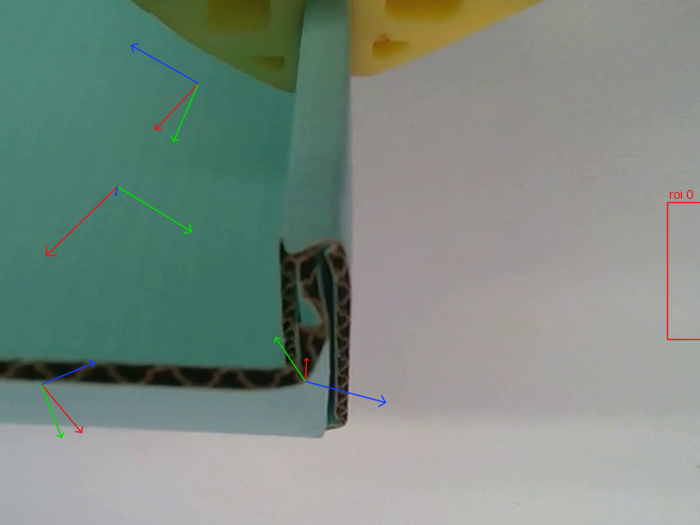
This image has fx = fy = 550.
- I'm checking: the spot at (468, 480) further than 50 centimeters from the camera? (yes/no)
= no
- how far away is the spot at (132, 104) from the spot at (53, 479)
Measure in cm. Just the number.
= 33.1
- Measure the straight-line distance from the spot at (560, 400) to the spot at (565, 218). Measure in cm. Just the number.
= 7.9
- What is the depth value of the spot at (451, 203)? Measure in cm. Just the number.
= 19.8
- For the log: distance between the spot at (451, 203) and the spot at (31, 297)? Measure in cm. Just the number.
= 14.1
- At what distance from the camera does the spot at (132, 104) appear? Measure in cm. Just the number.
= 12.0
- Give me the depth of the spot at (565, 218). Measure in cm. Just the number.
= 18.9
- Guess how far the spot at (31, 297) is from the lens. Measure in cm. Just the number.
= 9.5
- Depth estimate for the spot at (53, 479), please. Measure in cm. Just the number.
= 35.7
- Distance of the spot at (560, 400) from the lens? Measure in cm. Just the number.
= 22.3
